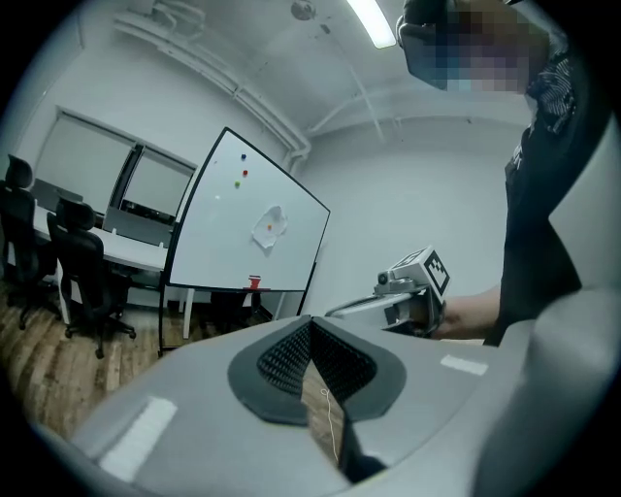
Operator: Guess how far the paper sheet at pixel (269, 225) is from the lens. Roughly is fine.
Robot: 3 ft
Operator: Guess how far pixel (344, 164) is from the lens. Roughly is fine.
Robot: 7 ft
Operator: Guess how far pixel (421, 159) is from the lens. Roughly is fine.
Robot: 5 ft
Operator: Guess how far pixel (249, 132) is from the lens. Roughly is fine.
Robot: 6 ft
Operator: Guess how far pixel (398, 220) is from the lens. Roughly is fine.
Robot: 5 ft
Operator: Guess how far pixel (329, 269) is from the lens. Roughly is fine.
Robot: 6 ft
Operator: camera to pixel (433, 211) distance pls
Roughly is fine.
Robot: 4 ft
